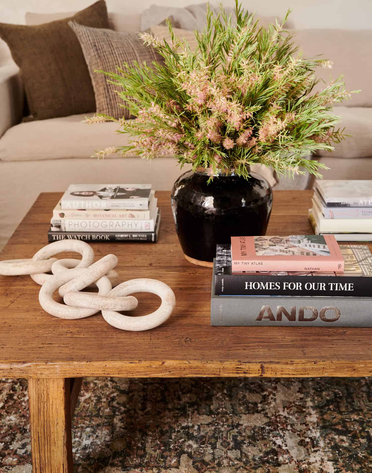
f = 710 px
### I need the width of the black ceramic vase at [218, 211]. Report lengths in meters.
0.23 meters, roughly.

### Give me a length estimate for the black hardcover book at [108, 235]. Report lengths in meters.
Roughly 0.27 meters at its longest.

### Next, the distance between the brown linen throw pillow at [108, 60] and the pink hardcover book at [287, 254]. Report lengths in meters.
The distance is about 1.56 meters.

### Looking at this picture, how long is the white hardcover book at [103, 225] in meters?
Maybe 0.26 meters.

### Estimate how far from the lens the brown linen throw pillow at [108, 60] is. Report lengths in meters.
Depth: 2.75 meters.

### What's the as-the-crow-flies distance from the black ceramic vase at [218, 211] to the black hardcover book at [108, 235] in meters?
The distance is about 0.32 meters.

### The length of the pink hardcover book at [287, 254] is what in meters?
Approximately 0.23 meters.

